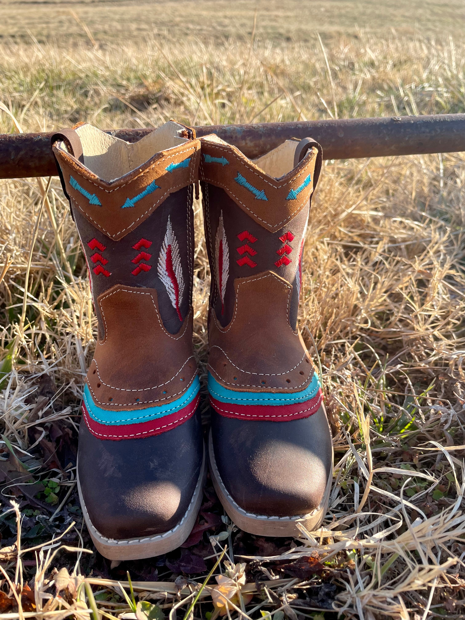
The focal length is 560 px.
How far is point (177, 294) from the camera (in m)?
0.399
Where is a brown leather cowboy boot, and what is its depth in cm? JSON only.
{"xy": [139, 335], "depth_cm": 38.0}
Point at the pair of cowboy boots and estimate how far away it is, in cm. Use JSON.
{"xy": [160, 350], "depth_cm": 38.4}
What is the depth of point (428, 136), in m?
0.479
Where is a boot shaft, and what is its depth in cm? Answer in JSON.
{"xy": [257, 265], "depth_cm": 38.6}
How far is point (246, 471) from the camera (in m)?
0.352
